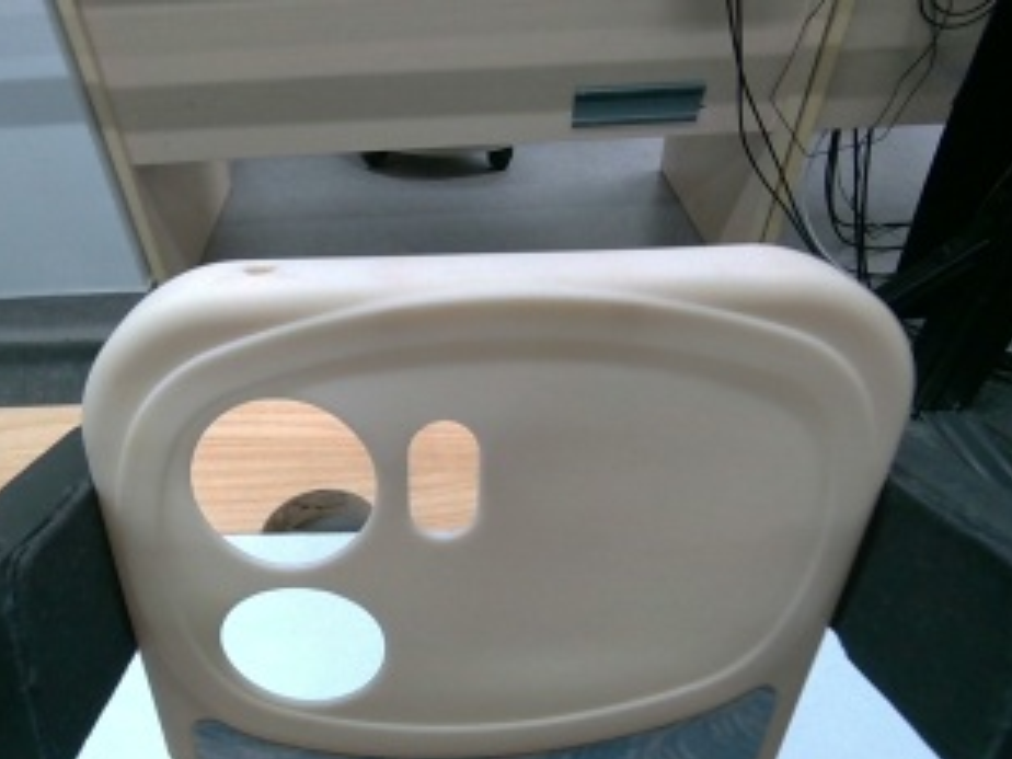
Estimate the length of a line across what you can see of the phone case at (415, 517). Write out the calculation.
True size ≈ 8.2 cm
Opposite edges: (106, 517), (869, 517)
Apparent size = 869 - 106 = 763 px
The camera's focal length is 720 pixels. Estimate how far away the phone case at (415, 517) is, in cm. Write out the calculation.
Distance = focal length · true size / apparent size = 720 · 8.2 / 763 = 7.7 cm
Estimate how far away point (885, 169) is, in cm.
131.8
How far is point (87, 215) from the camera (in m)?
1.323
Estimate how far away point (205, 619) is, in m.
0.080
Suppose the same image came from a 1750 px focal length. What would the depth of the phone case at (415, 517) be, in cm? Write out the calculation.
Distance = focal length · true size / apparent size = 1750 · 8.2 / 763 = 18.8 cm
